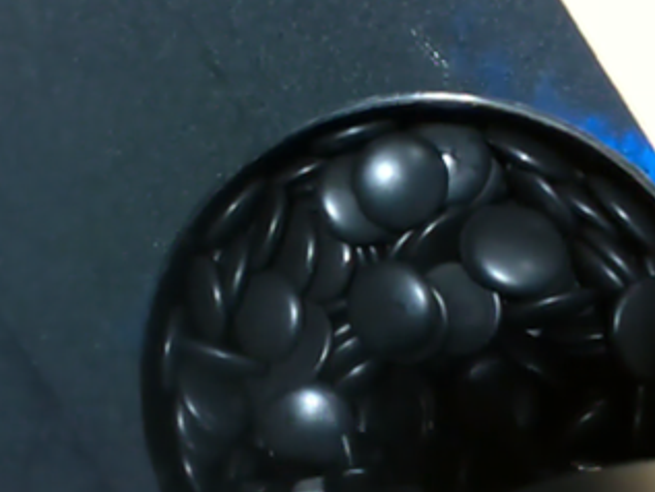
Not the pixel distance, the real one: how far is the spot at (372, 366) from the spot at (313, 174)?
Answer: 46 mm
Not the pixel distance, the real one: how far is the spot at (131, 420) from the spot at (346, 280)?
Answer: 88 mm
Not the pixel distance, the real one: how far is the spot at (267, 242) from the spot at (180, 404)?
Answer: 42 mm
